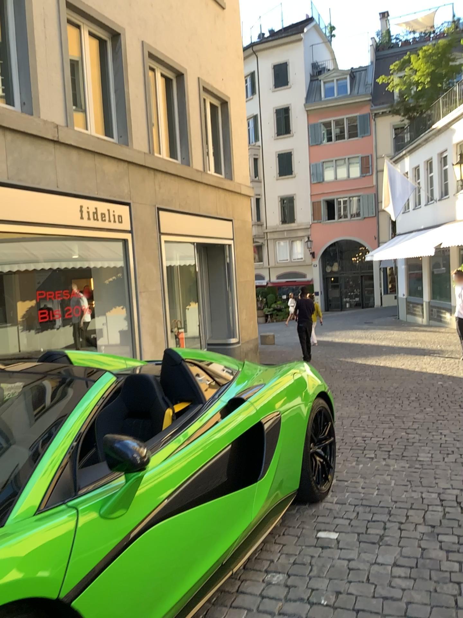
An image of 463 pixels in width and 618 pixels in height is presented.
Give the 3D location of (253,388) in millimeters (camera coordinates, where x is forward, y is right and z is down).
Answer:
(2930, 130, 492)

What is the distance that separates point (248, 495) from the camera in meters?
2.51

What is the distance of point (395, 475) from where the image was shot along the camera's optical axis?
381 centimetres

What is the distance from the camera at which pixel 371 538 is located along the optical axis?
2.83 metres

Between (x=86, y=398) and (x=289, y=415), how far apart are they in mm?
1358

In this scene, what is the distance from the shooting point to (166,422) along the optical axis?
8.43 feet

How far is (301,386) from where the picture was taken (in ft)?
10.7

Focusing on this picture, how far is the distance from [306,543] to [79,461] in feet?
5.18

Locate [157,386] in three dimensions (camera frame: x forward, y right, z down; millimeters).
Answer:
(2816, -404, 460)

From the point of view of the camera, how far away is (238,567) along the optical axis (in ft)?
8.49

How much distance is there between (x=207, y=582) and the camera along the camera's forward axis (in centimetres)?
223

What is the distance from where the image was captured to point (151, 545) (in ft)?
5.94

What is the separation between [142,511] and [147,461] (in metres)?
0.24

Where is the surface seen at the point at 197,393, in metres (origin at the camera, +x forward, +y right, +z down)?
(2.69, -0.17, 0.48)

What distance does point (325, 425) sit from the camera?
12.3 feet

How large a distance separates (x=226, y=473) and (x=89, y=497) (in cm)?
88
